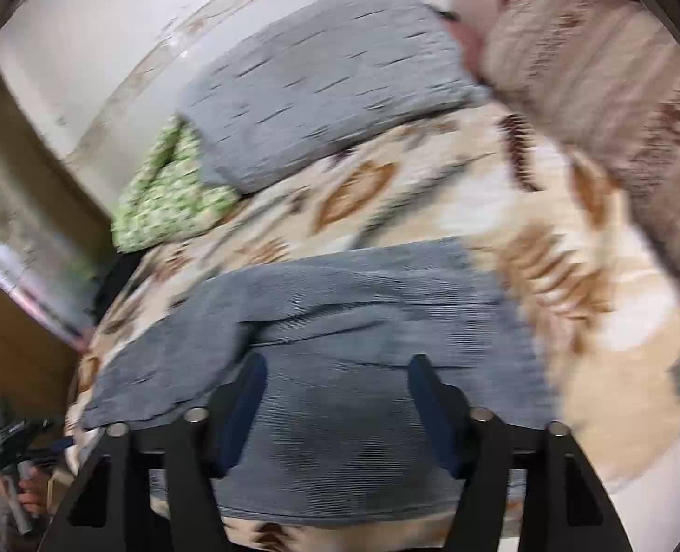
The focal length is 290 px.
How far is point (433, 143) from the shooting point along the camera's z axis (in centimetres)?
42.6

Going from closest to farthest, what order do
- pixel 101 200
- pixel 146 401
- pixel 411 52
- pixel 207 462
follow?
pixel 207 462 < pixel 146 401 < pixel 411 52 < pixel 101 200

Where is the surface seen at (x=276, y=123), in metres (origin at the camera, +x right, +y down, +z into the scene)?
(-0.126, -0.307, 0.505)

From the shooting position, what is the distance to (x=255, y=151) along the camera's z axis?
0.530 metres

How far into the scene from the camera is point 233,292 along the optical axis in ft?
0.914

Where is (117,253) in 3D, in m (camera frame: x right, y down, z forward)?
(-0.718, -0.078, 0.719)

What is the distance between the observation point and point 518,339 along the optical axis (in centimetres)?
17.6

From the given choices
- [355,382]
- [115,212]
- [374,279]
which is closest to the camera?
[355,382]

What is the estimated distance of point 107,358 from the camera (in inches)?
18.80

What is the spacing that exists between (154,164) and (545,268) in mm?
865

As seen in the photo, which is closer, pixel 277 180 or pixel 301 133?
pixel 301 133

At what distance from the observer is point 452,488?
0.134m

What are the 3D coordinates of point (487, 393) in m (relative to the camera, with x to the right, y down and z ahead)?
(0.099, 0.078, 0.161)

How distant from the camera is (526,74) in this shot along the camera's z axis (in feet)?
0.998

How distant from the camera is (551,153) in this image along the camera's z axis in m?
0.282

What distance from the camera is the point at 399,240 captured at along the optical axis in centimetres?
31.9

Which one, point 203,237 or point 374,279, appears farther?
point 203,237

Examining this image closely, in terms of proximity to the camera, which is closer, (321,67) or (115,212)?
(321,67)

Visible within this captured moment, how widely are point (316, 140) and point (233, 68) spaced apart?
25.8cm

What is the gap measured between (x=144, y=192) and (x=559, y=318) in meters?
0.894

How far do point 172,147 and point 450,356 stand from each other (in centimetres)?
80.8

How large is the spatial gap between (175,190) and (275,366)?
539mm

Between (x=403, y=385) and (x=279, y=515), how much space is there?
146mm
